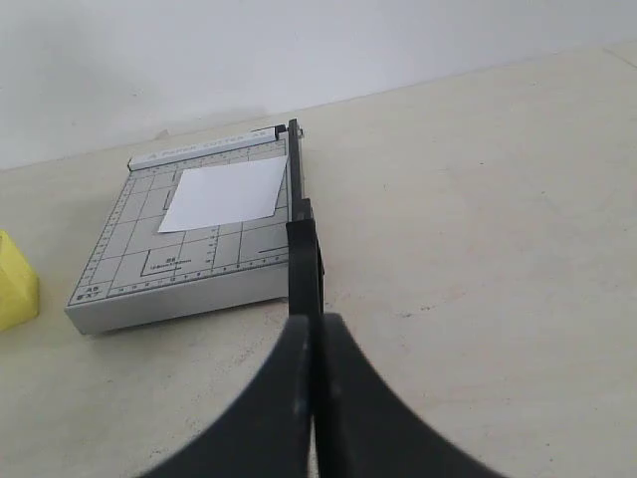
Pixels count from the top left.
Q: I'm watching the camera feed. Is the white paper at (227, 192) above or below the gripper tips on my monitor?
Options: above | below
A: above
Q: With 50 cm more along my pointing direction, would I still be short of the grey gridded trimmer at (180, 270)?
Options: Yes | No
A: No
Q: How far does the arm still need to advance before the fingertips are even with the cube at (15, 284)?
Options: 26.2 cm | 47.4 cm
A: 26.2 cm
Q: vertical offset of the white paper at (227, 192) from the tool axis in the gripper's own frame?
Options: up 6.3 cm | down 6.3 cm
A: down 6.3 cm
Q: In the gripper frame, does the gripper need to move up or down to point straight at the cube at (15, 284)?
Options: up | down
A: down
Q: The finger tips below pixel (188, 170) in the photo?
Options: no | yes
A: yes
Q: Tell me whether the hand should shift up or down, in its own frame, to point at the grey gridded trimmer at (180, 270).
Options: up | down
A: down
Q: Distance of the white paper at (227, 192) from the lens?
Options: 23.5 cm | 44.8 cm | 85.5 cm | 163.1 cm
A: 44.8 cm
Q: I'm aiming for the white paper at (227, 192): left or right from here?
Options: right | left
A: left
